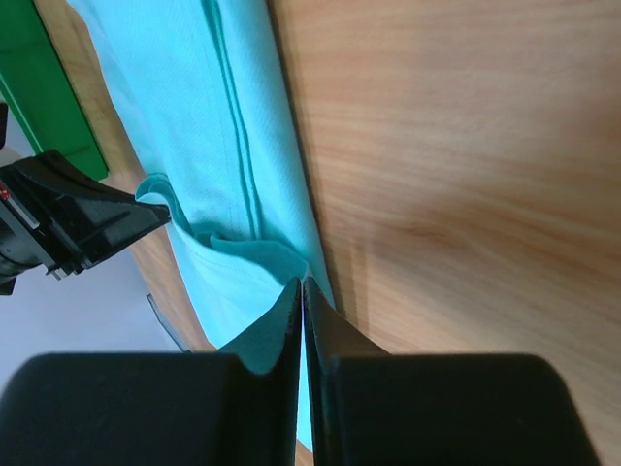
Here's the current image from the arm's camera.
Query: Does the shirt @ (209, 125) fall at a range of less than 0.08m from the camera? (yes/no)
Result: No.
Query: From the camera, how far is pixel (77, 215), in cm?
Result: Approx. 30.8cm.
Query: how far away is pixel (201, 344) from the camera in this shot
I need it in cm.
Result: Approx. 58.8cm.
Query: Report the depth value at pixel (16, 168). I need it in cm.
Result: Approx. 28.5cm.
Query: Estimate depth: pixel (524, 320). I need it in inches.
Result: Approx. 4.2in.
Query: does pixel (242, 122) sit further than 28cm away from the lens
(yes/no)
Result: No.
